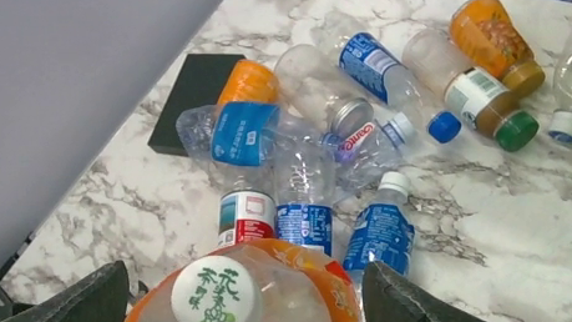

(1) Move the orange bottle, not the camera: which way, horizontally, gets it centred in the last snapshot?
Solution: left
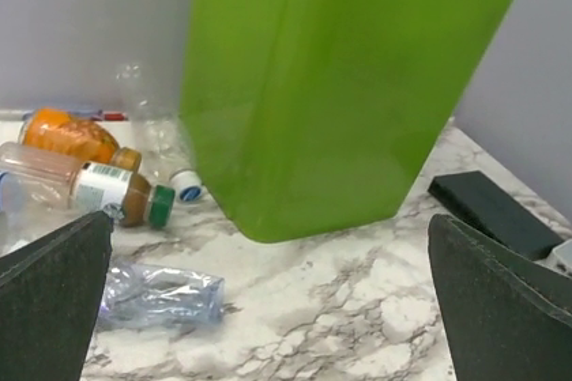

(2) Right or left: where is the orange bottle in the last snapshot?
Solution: left
